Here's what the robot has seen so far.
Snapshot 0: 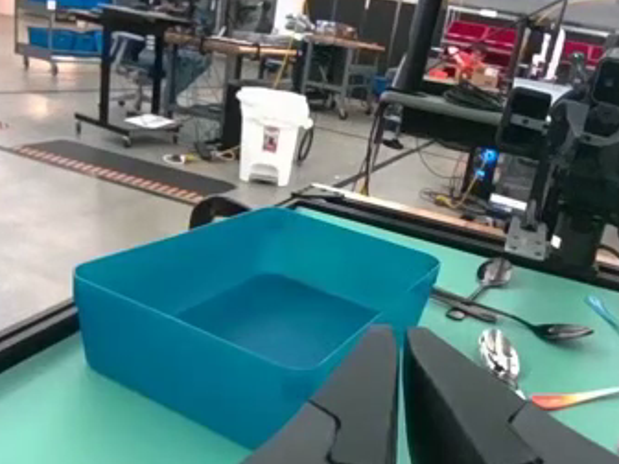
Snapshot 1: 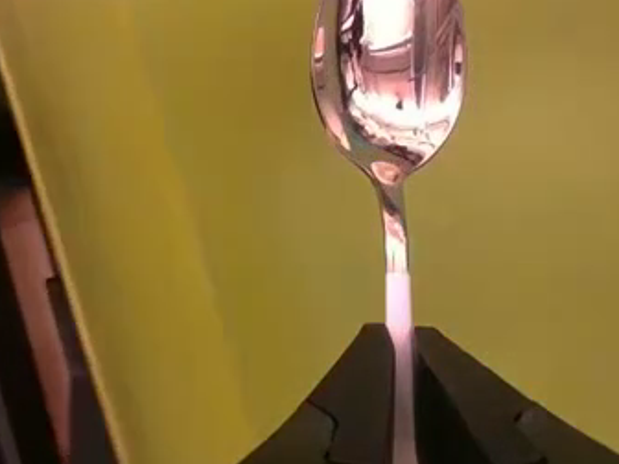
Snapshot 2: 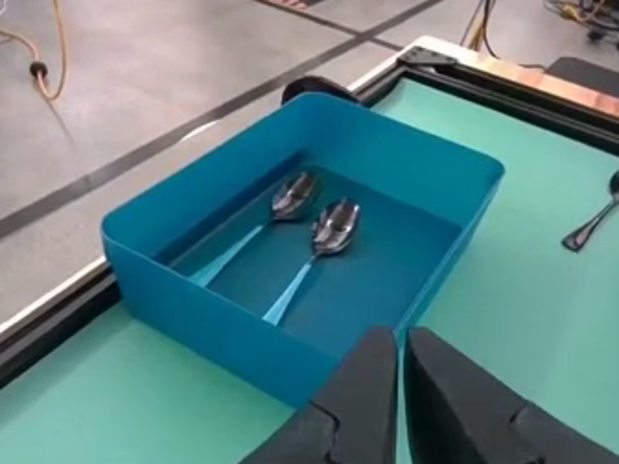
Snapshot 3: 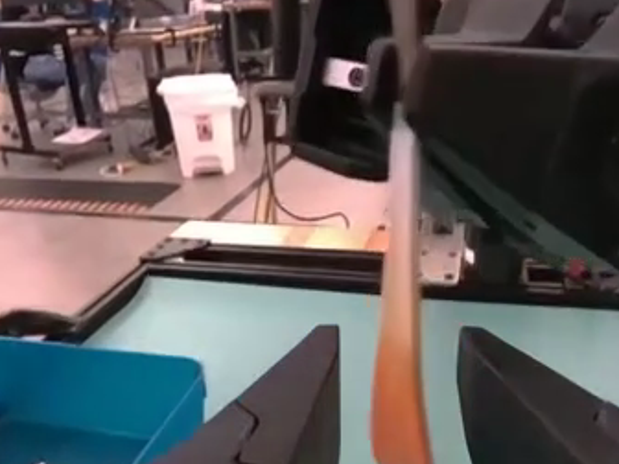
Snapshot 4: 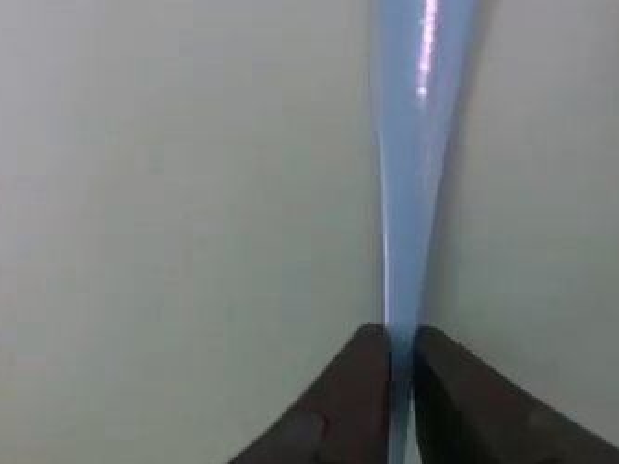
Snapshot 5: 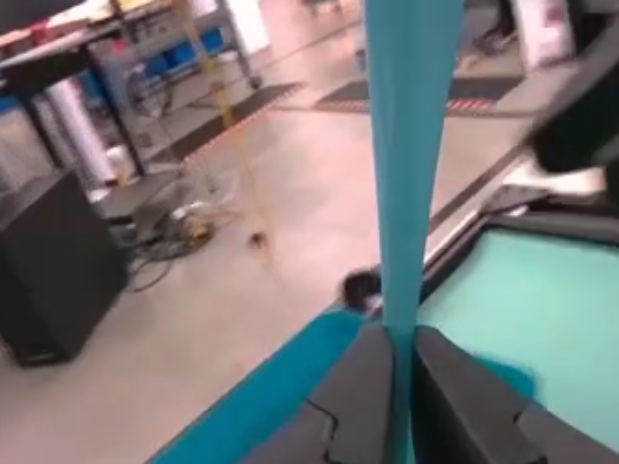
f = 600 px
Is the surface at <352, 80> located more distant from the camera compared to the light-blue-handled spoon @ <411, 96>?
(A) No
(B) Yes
B
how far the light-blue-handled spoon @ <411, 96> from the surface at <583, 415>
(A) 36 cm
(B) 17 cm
A
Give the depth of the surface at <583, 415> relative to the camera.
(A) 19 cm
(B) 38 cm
B
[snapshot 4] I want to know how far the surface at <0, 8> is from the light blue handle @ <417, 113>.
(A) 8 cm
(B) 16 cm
A
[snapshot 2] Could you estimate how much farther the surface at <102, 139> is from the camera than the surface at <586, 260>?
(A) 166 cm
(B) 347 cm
A
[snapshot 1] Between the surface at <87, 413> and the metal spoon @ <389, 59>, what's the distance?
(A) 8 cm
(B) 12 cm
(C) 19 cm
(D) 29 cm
C
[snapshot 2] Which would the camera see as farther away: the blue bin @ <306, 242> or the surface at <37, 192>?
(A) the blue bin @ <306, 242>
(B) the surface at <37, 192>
B
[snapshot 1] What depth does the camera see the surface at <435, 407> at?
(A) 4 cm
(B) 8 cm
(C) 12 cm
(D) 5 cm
B
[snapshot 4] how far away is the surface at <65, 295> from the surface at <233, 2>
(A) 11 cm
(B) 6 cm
B
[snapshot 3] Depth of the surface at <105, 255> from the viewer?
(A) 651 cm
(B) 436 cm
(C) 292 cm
C
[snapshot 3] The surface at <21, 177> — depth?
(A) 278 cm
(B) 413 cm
B
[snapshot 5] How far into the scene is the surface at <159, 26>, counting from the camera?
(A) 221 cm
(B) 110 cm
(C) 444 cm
C
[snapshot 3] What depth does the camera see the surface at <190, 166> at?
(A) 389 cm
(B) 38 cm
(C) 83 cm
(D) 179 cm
A
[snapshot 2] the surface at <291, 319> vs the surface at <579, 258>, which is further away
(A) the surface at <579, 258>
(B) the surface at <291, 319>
A
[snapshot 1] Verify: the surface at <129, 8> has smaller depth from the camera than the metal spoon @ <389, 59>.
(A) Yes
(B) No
B
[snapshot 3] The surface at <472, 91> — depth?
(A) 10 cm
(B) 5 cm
A
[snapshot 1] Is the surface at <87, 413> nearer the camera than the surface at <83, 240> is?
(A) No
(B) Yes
A
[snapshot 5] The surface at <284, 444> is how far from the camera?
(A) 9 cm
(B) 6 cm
B
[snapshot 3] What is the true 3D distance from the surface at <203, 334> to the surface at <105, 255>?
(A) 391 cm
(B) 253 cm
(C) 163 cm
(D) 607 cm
B
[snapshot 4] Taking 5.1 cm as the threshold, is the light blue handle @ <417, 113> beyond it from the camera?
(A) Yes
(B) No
A
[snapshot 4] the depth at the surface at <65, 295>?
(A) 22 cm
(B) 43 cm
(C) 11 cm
C
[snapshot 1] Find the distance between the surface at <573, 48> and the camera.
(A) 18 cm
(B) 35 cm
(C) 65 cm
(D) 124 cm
A
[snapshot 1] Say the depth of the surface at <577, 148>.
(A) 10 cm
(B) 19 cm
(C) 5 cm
B
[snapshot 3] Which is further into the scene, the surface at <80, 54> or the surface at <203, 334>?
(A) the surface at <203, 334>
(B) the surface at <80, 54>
B
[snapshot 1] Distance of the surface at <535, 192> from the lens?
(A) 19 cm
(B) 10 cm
A
